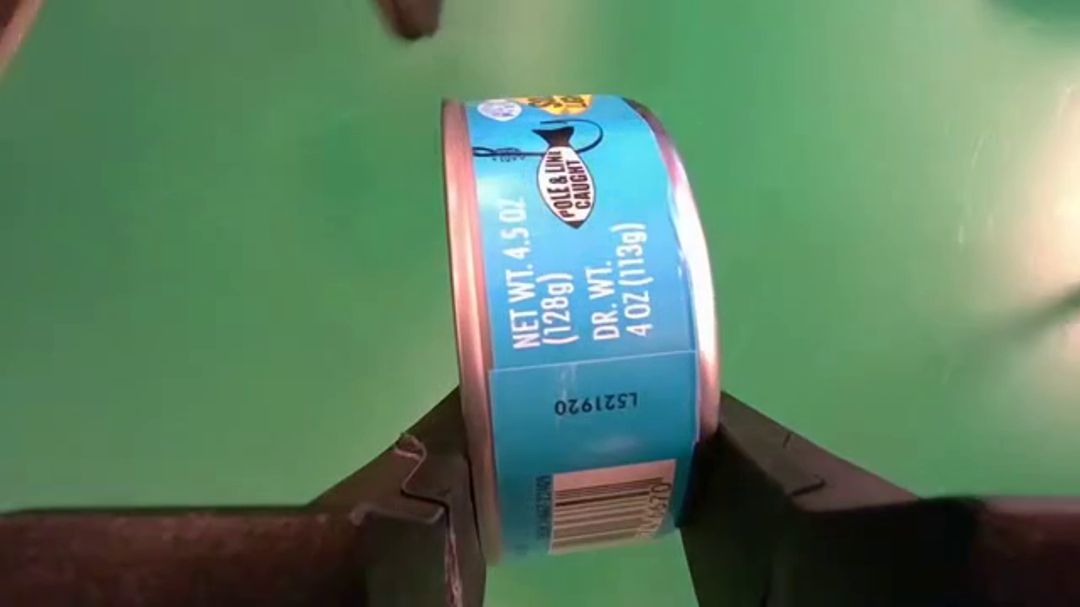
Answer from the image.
the blue-labelled can tip-to-tip length = 69mm
the blue-labelled can depth estimate = 69mm
width of the blue-labelled can in scene = 33mm
